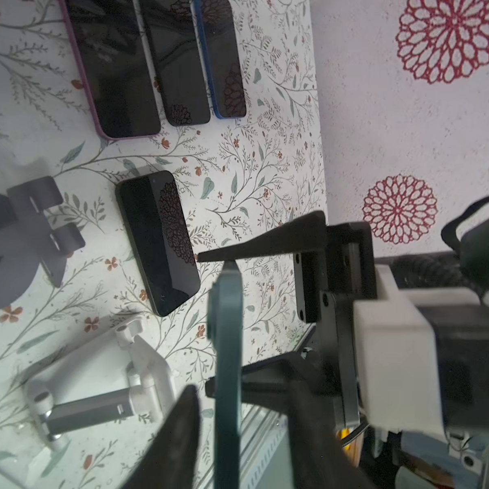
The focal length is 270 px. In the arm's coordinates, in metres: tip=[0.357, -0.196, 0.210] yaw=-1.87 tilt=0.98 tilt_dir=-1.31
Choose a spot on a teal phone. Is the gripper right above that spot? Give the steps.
Teal phone: at (225, 360)
Spot straight below the gripper: (39, 309)
Gap right in the picture ≈ -0.012 m (as if seen from straight overhead; perspective puts the point's pixel right of the landing spot)
Gap up in the picture ≈ 0.017 m (as if seen from straight overhead; perspective puts the point's pixel below the landing spot)
Picture right, in the arm's axes = (cos(yaw), sin(yaw)) = (cos(-1.87), sin(-1.87)) = (-0.295, -0.956)
Picture up, in the arm's axes = (-sin(yaw), cos(yaw)) = (0.956, -0.295)
Move = gap right × picture right + gap up × picture up = -0.012 × (-0.295, -0.956) + 0.017 × (0.956, -0.295) = (0.020, 0.006) m
Target = tip + move = (0.357, -0.196) + (0.020, 0.006) = (0.377, -0.190) m
Length of the move = √(0.020² + 0.006²) = 0.021 m
Lined up (within 0.02 m)? 0.021 ≥ 0.02, so no
